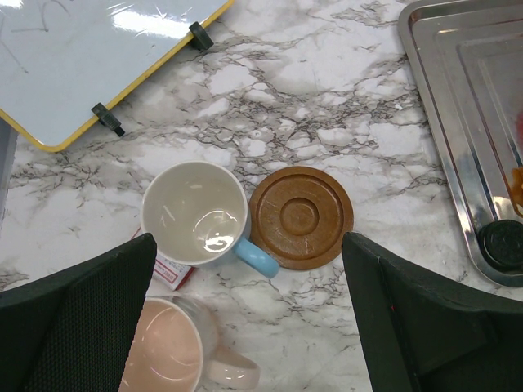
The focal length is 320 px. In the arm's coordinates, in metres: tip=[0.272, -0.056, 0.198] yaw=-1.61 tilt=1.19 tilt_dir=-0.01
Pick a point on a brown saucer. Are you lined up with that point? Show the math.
Brown saucer: at (302, 214)
Going straight down, the gripper lands at: (261, 263)
Offset right in the image: about 0.038 m
Offset up in the image: about 0.060 m
Image right, in the arm's axes = (cos(yaw), sin(yaw)) = (cos(-1.61), sin(-1.61)) = (-0.039, -0.999)
Image up, in the arm's axes = (-sin(yaw), cos(yaw)) = (0.999, -0.039)
Move = offset right * image right + offset up * image up = 0.038 * (-0.039, -0.999) + 0.060 * (0.999, -0.039) = (0.058, -0.040) m
Target = tip + move = (0.272, -0.056) + (0.058, -0.040) = (0.330, -0.096) m
Length of the move = sqrt(0.058^2 + (-0.040)^2) = 0.070 m
Lined up (within 0.02 m)? 0.070 >= 0.02, so no
